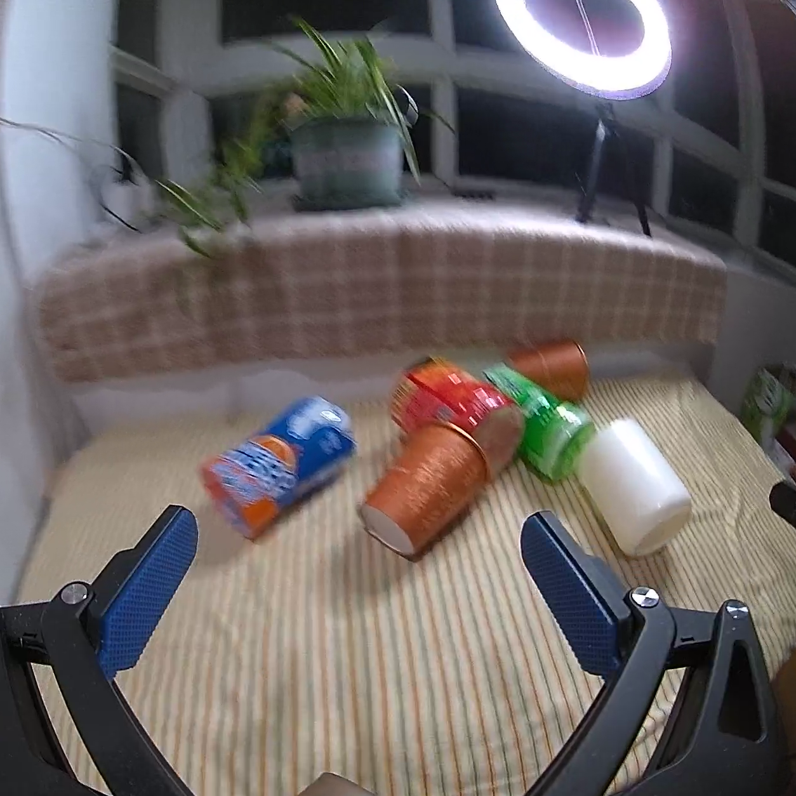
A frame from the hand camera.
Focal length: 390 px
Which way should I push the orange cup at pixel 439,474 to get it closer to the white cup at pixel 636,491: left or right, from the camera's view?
right
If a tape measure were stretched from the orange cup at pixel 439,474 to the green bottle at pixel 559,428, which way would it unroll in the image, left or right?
right
